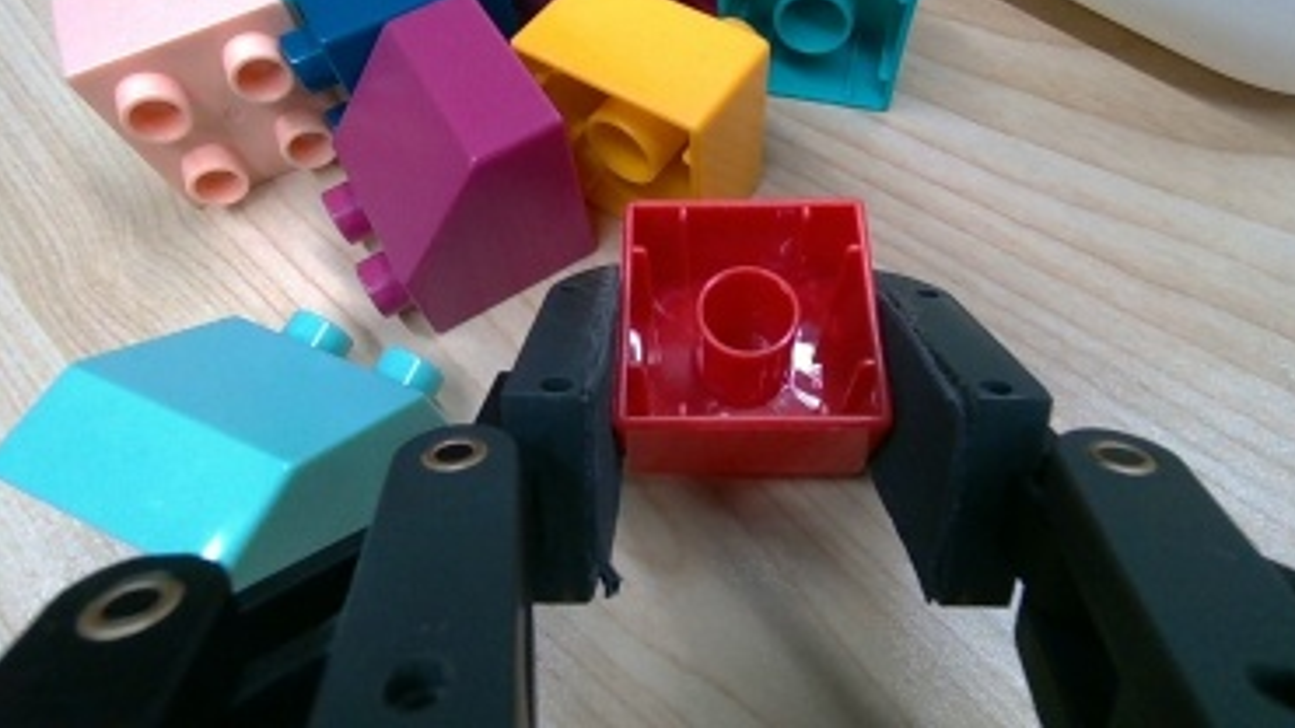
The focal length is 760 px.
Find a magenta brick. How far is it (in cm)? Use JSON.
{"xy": [463, 194], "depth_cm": 9.8}
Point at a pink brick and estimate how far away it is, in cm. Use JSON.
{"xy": [166, 33], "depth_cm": 11.0}
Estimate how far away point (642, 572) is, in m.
0.10
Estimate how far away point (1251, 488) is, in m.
0.10
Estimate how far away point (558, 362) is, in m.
0.08
